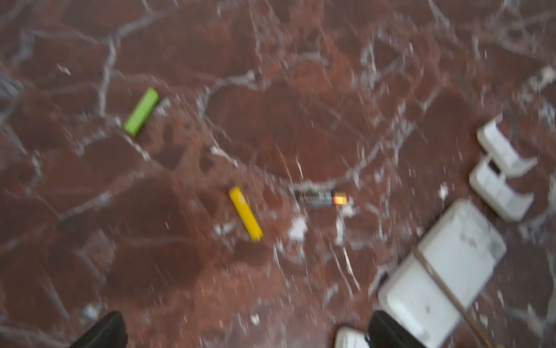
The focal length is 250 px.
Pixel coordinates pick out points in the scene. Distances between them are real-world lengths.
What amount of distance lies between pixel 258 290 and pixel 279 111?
15.9 cm

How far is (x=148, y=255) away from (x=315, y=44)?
26.6cm

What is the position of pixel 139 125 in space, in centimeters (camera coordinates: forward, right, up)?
(21.3, -12.6, 4.1)

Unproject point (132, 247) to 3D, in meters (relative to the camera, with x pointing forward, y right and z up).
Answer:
(0.185, -0.118, -0.056)

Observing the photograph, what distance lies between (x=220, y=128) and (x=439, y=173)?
228mm

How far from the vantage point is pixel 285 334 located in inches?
7.68

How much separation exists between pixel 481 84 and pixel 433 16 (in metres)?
0.10

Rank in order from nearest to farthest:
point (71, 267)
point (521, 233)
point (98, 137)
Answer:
point (71, 267) < point (98, 137) < point (521, 233)

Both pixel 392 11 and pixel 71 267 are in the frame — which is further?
pixel 392 11

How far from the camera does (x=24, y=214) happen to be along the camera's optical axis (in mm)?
171

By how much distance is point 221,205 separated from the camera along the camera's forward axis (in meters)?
0.21

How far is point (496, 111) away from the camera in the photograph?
325 mm

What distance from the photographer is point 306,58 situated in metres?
0.28

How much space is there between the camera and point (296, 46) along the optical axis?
0.28 m

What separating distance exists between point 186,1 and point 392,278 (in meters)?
0.33

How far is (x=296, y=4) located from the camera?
304 millimetres

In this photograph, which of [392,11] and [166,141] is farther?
[392,11]

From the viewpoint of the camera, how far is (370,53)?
30.7cm

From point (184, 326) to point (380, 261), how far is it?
0.577 ft

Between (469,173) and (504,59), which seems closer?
(469,173)

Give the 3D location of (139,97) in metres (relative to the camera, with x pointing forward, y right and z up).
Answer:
(0.223, -0.132, 0.068)

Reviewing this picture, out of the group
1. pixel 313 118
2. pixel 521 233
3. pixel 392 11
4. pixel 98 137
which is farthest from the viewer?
pixel 392 11

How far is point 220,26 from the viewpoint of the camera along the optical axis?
269 mm
